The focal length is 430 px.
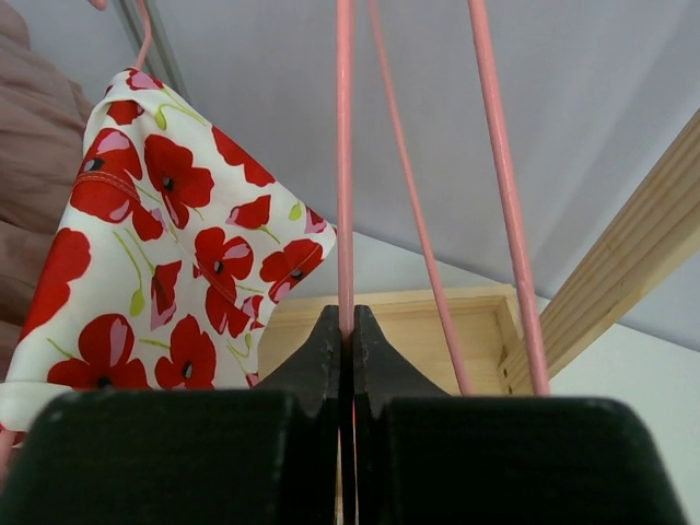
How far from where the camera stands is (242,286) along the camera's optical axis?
1.087 ft

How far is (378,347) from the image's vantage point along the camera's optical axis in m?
0.103

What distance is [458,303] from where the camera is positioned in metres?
0.539

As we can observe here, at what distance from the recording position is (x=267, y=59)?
467 millimetres

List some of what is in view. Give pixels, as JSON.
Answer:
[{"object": "pink hanger", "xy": [345, 163]}]

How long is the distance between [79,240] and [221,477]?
7.64 inches

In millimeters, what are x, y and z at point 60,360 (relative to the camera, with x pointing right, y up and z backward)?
(-109, -36, -158)

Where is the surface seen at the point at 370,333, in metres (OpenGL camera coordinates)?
(0.005, -0.018, -0.114)

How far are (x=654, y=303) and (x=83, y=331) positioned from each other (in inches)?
23.06

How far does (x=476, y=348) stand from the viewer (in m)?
0.531

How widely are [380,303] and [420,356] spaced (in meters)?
0.083

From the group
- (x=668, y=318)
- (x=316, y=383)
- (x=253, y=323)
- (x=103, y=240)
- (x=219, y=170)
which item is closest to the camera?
(x=316, y=383)

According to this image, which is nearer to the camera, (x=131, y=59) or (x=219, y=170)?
(x=219, y=170)

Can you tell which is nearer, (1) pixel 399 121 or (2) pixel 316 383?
(2) pixel 316 383

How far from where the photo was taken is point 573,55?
33.5 cm

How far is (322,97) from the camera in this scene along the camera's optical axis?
0.477m

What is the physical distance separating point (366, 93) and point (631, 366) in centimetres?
46.1

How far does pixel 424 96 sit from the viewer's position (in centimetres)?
42.2
